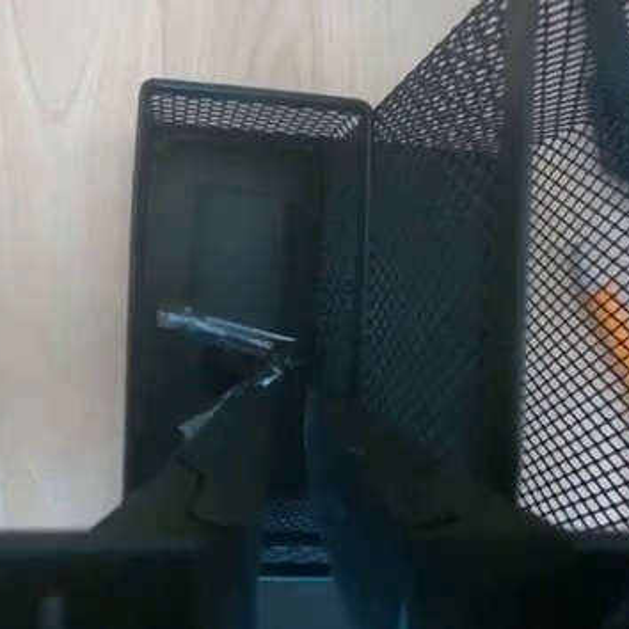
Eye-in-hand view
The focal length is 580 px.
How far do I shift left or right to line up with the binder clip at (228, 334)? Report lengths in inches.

For the binder clip at (228, 334): 0.5 in left.

